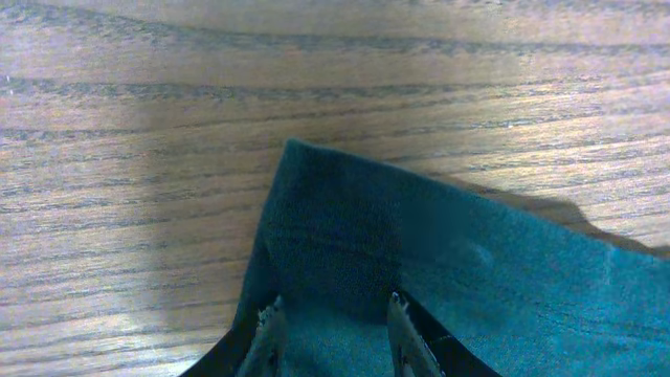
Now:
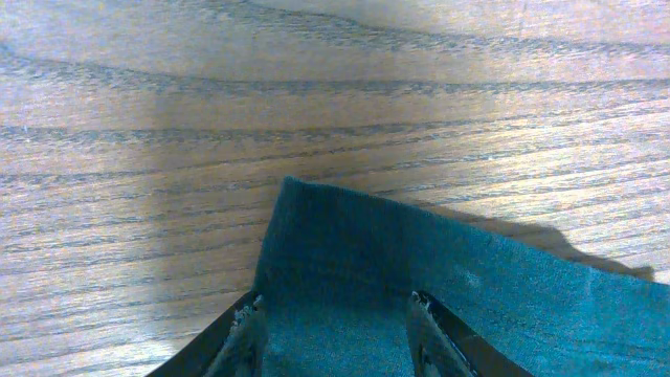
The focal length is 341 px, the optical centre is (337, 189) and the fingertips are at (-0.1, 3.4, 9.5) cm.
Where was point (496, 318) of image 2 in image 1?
[508, 296]
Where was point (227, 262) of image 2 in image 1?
[226, 229]
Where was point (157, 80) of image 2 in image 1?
[153, 29]
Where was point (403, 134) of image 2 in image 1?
[418, 97]
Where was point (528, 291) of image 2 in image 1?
[543, 268]
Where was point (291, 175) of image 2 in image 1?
[295, 138]
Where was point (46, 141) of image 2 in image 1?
[31, 94]
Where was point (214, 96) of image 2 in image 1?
[215, 49]
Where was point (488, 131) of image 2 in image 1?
[509, 96]
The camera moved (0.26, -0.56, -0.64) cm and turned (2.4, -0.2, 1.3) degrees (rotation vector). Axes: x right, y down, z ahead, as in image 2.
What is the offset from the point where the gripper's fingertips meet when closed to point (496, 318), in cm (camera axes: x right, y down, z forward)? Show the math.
Same point in image 1: (508, 296)
Lens distortion: small
With the camera's turn undone = (508, 296) rotated by (-2.4, 0.2, -1.3) degrees = (514, 308)
Disparity in x = 514 - 496 = 18 px
Pixels from centre = 514 - 337 = 177 px
Depth = (focal length * move right - pixels from centre * move ahead) / disparity = (341 * 0.26 - 177 * (-0.64)) / 18 = (88.66 - (-113.28)) / 18 = 201.94 / 18 = 11.2 cm
Right of the camera = (x - centre x) * depth / focal length = (496 - 337) * 11.2 / 341 = 5.2 cm
Down from the camera = (y - centre y) * depth / focal length = (318 - 189) * 11.2 / 341 = 4.2 cm
Offset = (right, down, depth) - fingertips = (5.2, 4.2, 11.2) - (-0.1, 3.4, 9.5) = (5.3, 0.8, 1.7) cm
Between the fingers? no
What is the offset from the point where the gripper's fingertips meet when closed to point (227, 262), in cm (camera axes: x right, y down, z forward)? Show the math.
Same point in image 1: (226, 229)
Lens distortion: small
With the camera's turn undone = (226, 229) rotated by (-2.4, 0.2, -1.3) degrees = (228, 246)
Disparity in y = 246 - 262 = -16 px
Pixels from centre = 246 - 189 = 57 px
Depth = (focal length * move down - pixels from centre * move ahead) / disparity = (341 * (-0.56) - 57 * (-0.64)) / (-16) = (-190.96 - (-36.48)) / (-16) = -154.48 / (-16) = 9.7 cm
Right of the camera = (x - centre x) * depth / focal length = (227 - 337) * 9.7 / 341 = -3.1 cm
Down from the camera = (y - centre y) * depth / focal length = (262 - 189) * 9.7 / 341 = 2.1 cm
Offset = (right, down, depth) - fingertips = (-3.1, 2.1, 9.7) - (-0.1, 3.4, 9.5) = (-3.0, -1.3, 0.2) cm
Between the fingers? maybe
